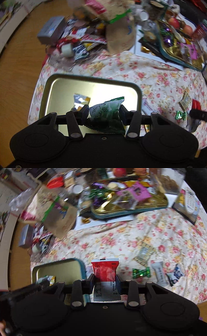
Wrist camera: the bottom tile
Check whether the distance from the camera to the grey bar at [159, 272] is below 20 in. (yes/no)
Yes
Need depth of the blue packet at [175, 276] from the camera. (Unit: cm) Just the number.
23.4
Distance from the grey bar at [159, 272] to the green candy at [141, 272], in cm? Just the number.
5.7
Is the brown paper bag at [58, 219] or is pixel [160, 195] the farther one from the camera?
brown paper bag at [58, 219]
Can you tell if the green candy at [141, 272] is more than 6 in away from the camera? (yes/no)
Yes
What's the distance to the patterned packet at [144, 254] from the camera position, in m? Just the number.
0.283
